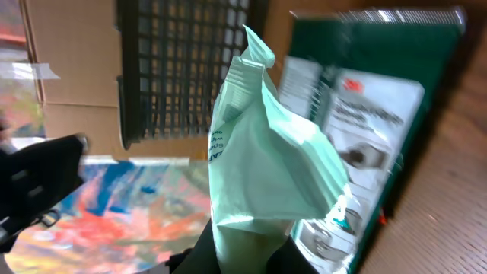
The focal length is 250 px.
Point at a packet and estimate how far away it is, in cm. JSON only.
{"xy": [278, 175], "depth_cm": 7.2}
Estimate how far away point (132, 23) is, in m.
0.427
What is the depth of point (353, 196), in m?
0.206
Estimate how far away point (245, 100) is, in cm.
9.2
